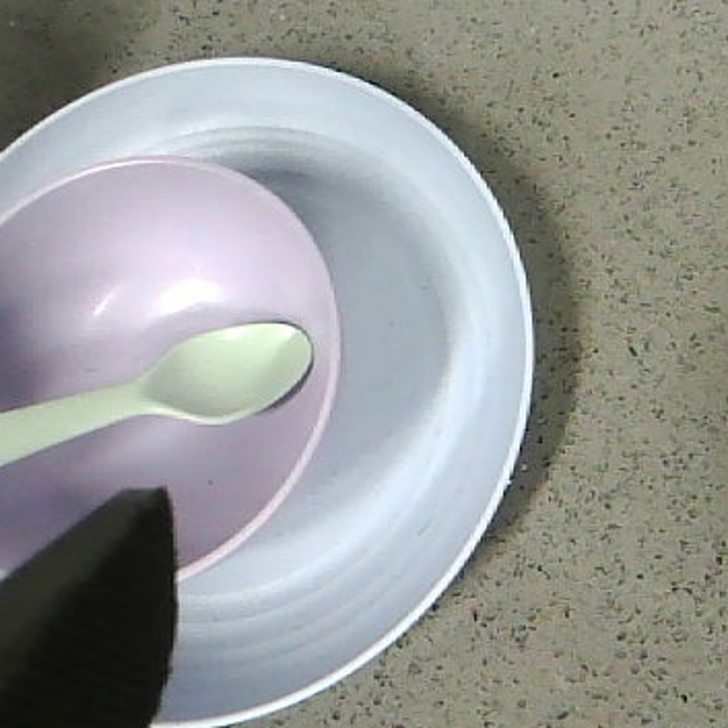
<question>How far do the arm's fingertips sit from the small pale mint-green plastic spoon? A rough figure will do.</question>
<answer>23 centimeters</answer>
<question>How far do the arm's fingertips sit from the bowl located at column 128, row 256? A rough figure will do.</question>
<answer>26 centimeters</answer>
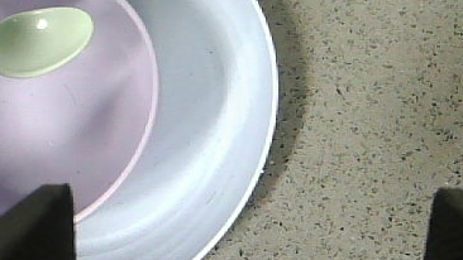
<question>How far do the arm's fingertips sit from the spoon? A rough figure will do.</question>
<answer>20 centimeters</answer>
<question>How far do the arm's fingertips sit from the plate located at column 192, row 181? A rough figure will do.</question>
<answer>21 centimeters</answer>
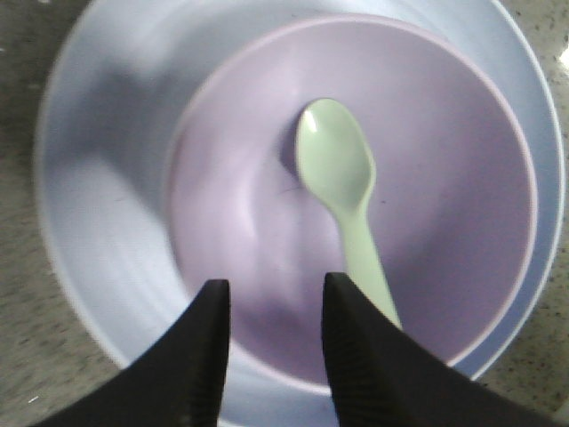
<question>How far do the arm's fingertips sit from the small pale mint-green plastic spoon? A rough figure will do.</question>
<answer>9 centimeters</answer>
